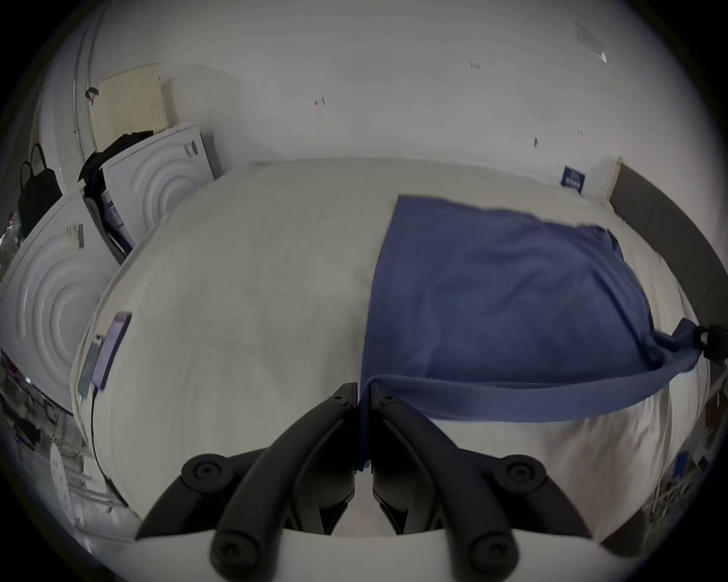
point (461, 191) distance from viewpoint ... 408 millimetres
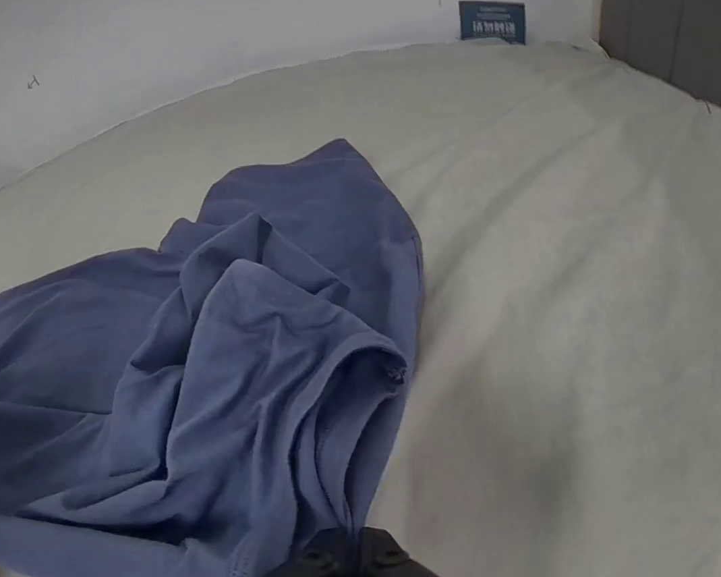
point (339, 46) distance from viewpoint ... 897 millimetres
